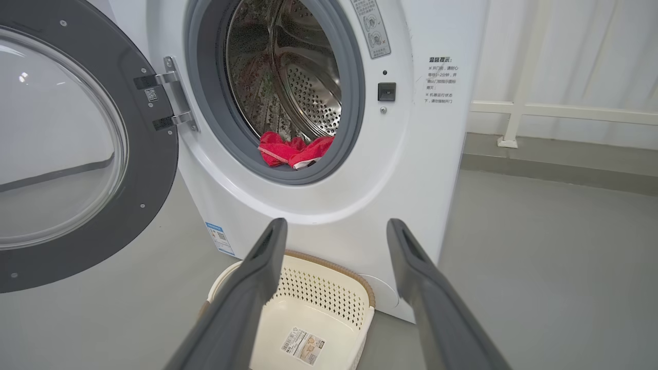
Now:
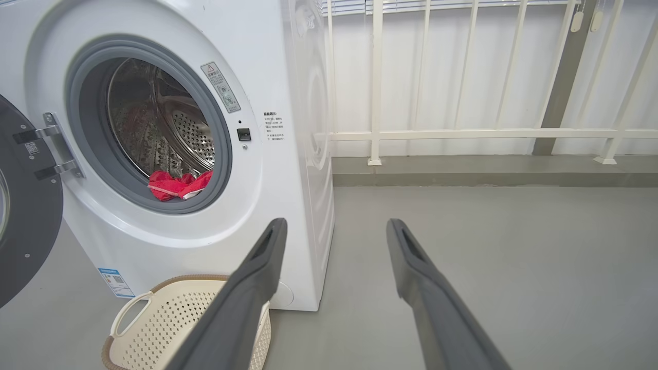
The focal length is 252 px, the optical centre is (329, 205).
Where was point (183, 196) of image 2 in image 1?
[293, 165]
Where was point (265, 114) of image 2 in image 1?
[432, 60]
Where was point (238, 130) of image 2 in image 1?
[380, 85]
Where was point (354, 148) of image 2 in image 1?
[481, 122]
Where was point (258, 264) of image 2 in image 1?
on the gripper
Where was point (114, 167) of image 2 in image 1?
[227, 123]
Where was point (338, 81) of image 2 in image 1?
hidden
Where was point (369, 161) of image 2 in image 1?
[500, 141]
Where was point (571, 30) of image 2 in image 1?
out of view
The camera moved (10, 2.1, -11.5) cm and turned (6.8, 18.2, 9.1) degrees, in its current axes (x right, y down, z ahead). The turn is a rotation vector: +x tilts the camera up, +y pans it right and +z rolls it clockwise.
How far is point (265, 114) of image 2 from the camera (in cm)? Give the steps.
Same point in image 1: (432, 60)
Lens distortion: small
With the camera's turn undone = (432, 60) rotated by (-6.8, -18.2, -9.1) degrees = (325, 98)
Shift in x = 325 − 265 = 60 px
Pixels from centre = 325 − 329 = -4 px
Depth = (focal length × move right − pixels from centre × move ahead) ÷ shift = (252 × 10 − (-4) × (-11.5)) ÷ 60 = (2520 − 46) ÷ 60 = 2474 ÷ 60 = 41.2 cm
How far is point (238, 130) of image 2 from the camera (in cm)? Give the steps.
Same point in image 1: (380, 85)
Lens distortion: small
With the camera's turn undone = (380, 85) rotated by (-6.8, -18.2, -9.1) degrees = (283, 120)
Shift in x = 283 − 238 = 45 px
Pixels from centre = 283 − 329 = -46 px
Depth = (focal length × move right − pixels from centre × move ahead) ÷ shift = (252 × 10 − (-46) × (-11.5)) ÷ 45 = (2520 − 529) ÷ 45 = 1991 ÷ 45 = 44.2 cm
